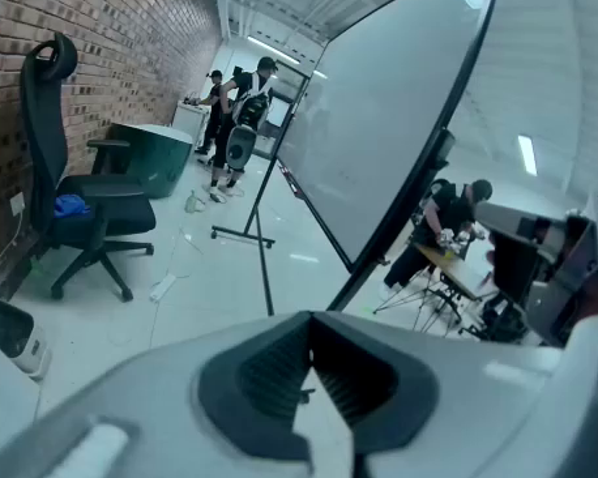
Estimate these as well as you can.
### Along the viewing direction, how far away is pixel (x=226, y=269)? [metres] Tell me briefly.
Relative to the camera, pixel (x=226, y=269) sits at a depth of 1.272 m.

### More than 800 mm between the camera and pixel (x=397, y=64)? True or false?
false

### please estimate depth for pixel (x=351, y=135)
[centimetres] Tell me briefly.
Pixel (x=351, y=135) lies at roughly 46.7 cm from the camera.

